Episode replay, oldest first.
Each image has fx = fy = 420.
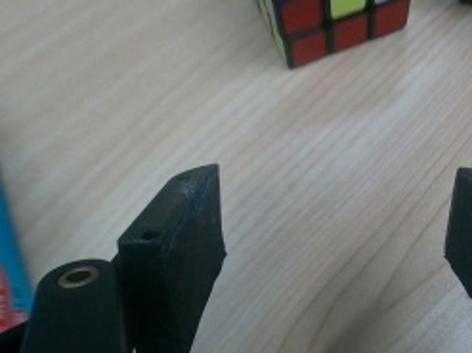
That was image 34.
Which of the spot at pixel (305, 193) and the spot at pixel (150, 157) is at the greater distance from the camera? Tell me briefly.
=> the spot at pixel (150, 157)
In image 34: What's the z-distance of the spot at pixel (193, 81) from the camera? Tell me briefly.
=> 187 mm from the camera.
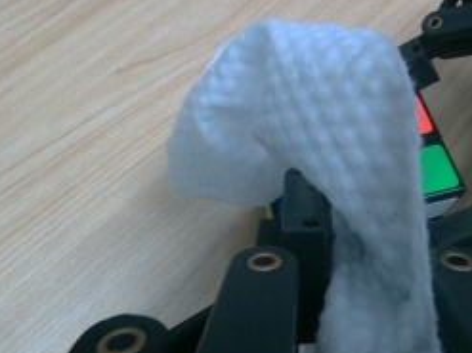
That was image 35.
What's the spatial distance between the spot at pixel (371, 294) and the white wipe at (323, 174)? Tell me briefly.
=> ~24 mm
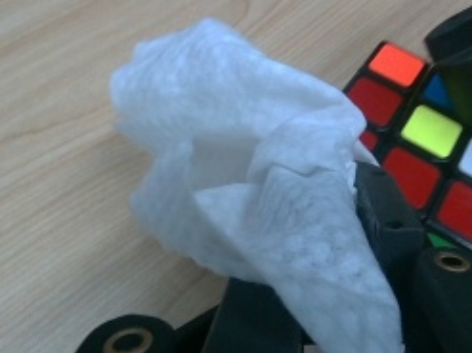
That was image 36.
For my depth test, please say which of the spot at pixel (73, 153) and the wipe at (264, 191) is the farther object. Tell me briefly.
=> The farther one is the spot at pixel (73, 153).
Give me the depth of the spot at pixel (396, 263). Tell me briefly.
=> Maybe 70 mm.
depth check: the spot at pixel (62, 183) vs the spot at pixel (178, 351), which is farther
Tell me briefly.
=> My answer is the spot at pixel (62, 183).
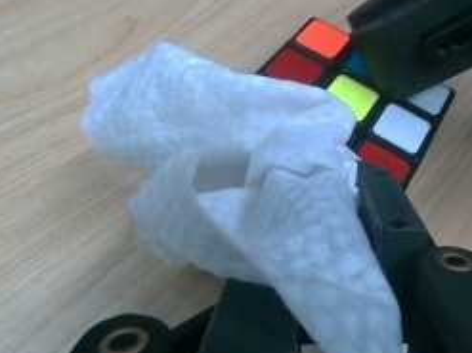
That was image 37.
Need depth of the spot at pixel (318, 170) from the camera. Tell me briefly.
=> Approximately 73 mm.
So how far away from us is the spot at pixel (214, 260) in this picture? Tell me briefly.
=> It's about 76 mm away.
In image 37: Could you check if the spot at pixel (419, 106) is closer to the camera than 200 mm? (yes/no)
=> Yes
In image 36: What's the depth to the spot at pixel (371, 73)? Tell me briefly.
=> 120 mm, roughly.
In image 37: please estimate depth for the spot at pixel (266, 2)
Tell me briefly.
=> I'd estimate 232 mm.
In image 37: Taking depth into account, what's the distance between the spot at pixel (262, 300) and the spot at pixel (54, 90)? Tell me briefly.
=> That's roughly 160 mm.
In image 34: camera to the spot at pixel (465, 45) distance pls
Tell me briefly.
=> It's about 163 mm away.
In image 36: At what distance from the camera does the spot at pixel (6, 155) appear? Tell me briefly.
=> The camera is 173 mm from the spot at pixel (6, 155).
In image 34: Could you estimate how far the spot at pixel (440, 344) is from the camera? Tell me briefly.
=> I'd say 118 mm.
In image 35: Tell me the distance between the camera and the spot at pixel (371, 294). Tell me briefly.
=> It's about 73 mm away.
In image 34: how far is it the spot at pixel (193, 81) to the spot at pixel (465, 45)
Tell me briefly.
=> I get 117 mm.
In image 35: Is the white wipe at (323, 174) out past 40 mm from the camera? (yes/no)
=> Yes
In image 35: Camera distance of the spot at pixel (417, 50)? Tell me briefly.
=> Estimated at 145 mm.
